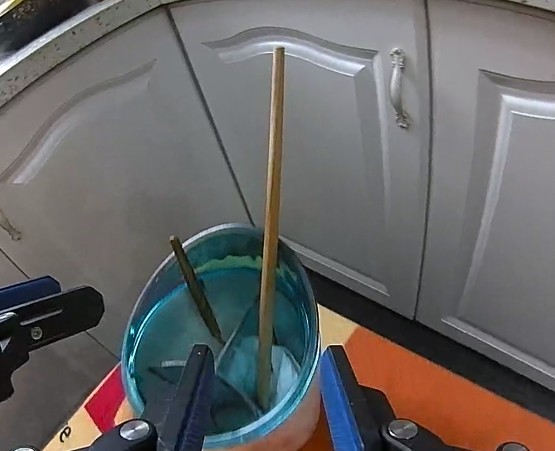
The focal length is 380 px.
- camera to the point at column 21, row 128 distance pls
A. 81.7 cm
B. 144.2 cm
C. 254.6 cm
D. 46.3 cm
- D.
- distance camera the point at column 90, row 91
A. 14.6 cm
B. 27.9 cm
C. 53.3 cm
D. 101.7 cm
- C.
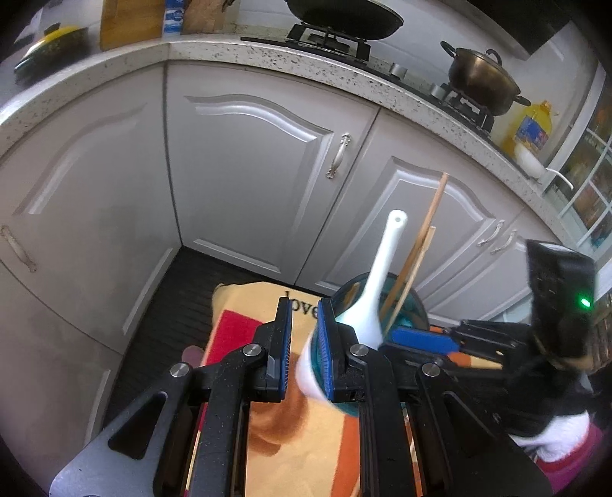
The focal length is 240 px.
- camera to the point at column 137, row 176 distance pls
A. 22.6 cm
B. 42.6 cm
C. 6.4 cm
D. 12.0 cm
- B.
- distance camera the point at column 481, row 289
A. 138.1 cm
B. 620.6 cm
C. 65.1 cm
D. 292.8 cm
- C.
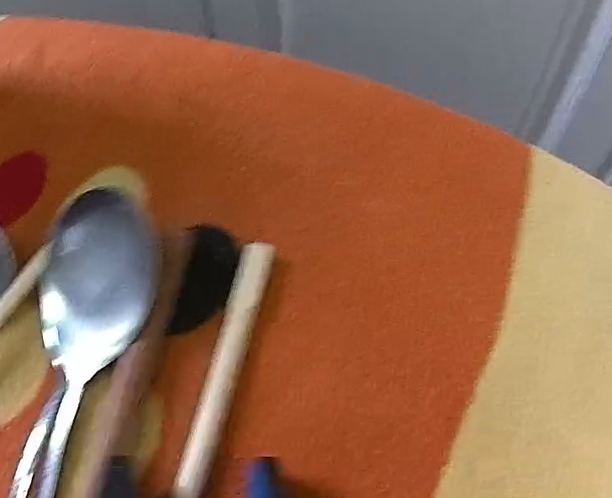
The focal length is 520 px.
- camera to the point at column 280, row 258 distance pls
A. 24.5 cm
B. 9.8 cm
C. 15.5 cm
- C.
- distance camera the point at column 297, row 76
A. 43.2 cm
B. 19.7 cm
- B.
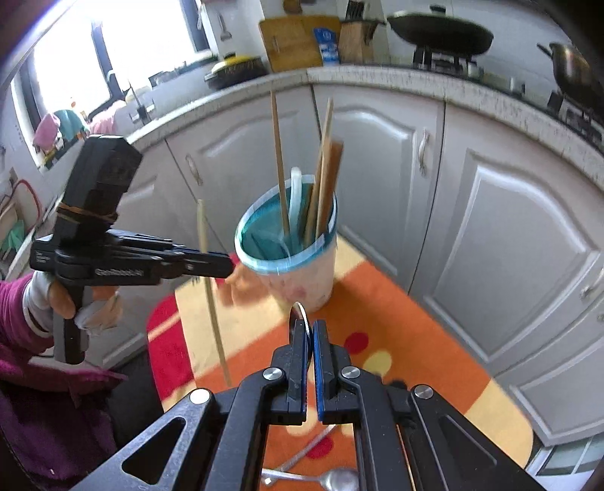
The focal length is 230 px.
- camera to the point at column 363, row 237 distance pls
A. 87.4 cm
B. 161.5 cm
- A.
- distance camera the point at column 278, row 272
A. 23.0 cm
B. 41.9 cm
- A.
